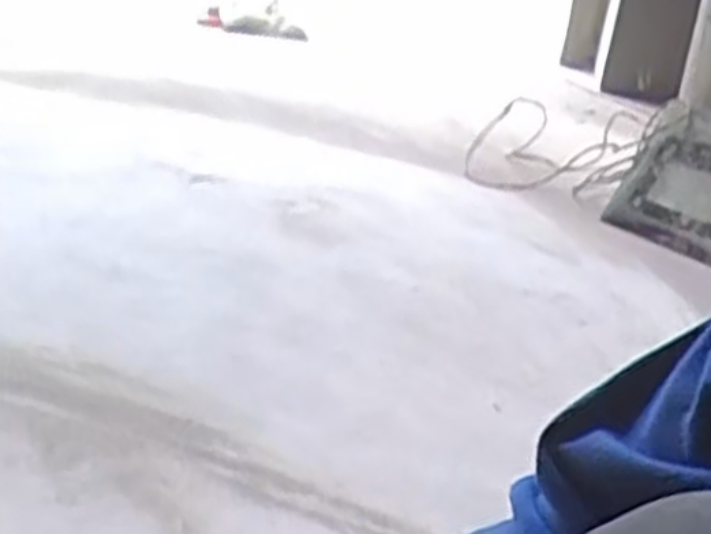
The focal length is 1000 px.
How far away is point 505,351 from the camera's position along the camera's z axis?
125.8 cm

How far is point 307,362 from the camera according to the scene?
46.35 inches

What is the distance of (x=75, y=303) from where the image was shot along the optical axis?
4.266 ft

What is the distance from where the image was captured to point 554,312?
1395mm

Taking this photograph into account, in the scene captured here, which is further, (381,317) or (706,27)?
(706,27)

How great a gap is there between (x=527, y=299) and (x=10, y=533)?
81.6cm

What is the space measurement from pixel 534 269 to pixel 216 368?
0.576m

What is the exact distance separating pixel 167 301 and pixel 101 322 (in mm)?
87

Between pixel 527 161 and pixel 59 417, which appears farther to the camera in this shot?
pixel 527 161

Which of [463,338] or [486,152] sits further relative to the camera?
[486,152]

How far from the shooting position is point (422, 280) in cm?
140.2

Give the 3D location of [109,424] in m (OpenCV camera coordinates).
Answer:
(-0.243, 0.155, 0.987)

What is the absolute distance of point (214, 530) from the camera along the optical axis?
832mm

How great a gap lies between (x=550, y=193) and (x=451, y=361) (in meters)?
0.787

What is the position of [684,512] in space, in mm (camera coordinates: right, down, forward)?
(85, 63, 260)

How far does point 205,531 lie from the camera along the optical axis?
829 millimetres

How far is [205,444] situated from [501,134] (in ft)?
3.958

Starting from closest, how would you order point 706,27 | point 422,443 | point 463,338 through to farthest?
point 422,443 → point 463,338 → point 706,27

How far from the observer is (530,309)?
1384mm

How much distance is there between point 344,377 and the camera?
116.4 centimetres

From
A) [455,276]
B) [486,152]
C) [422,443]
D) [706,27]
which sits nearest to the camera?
[422,443]

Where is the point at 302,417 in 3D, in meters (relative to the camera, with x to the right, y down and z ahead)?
(-0.057, 0.160, 1.066)

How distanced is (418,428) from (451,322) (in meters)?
0.248
